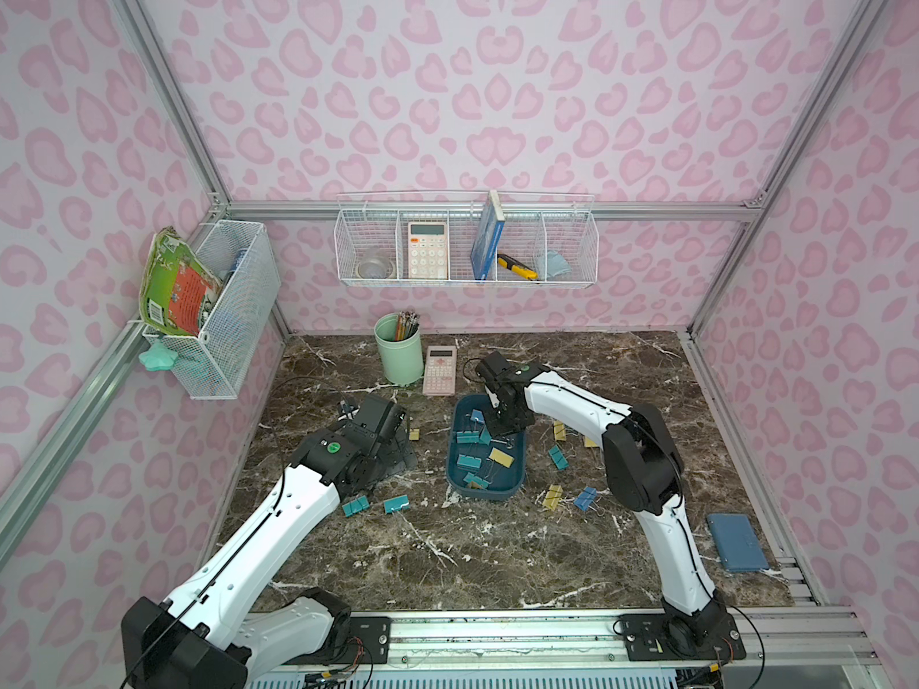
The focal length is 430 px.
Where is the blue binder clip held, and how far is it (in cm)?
(583, 500), 89.7 cm
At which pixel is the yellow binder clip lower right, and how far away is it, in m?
(555, 491), 0.914 m
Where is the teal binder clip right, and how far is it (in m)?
(561, 461), 0.959 m
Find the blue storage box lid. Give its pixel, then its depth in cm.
(737, 542), 82.9 cm
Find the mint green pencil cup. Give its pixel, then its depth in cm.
(401, 361), 109.7 cm
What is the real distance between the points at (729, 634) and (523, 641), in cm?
35.7
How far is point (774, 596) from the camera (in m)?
0.794
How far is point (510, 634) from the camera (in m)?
0.769
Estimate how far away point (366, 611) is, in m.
0.790
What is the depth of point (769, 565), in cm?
81.4
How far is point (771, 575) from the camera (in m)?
0.819
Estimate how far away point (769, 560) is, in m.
0.831
